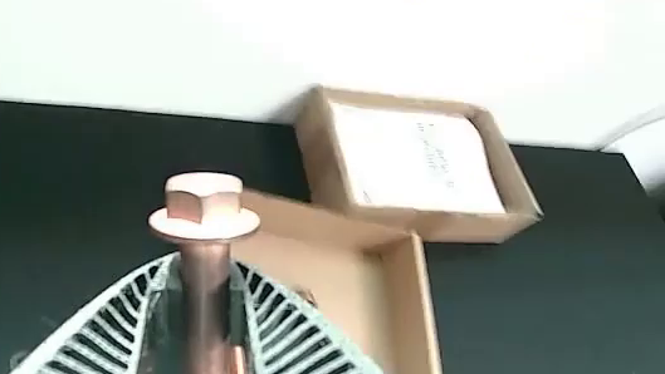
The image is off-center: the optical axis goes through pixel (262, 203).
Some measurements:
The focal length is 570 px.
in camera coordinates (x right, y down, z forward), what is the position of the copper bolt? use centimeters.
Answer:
(-1.3, 0.2, 12.4)
